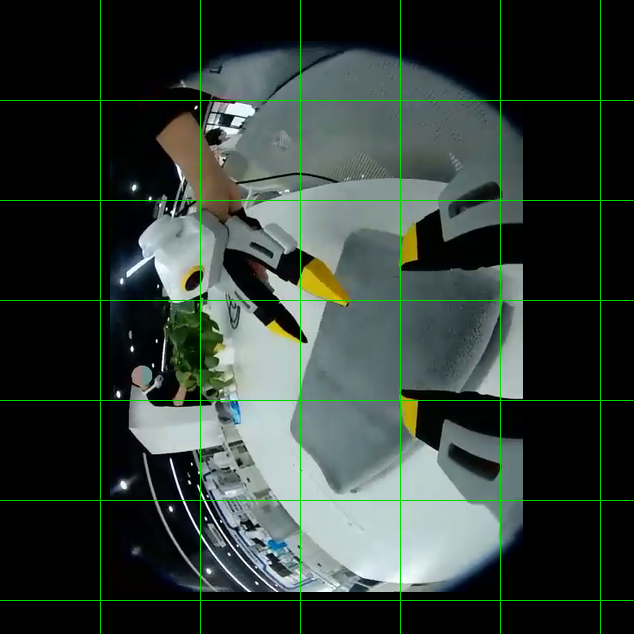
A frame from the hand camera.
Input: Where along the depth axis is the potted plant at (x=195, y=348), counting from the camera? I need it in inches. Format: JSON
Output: {"answer_in": 21.0}
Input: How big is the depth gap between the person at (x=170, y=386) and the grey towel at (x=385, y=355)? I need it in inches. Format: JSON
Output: {"answer_in": 37.4}
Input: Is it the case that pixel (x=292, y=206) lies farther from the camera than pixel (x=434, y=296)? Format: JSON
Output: {"answer": true}
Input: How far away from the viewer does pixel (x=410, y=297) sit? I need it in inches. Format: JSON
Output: {"answer_in": 6.3}
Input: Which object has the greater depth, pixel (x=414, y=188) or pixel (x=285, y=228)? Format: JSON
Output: {"answer": "pixel (x=285, y=228)"}
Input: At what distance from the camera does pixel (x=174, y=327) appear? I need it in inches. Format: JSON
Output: {"answer_in": 21.1}
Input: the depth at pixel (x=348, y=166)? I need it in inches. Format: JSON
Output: {"answer_in": 7.9}
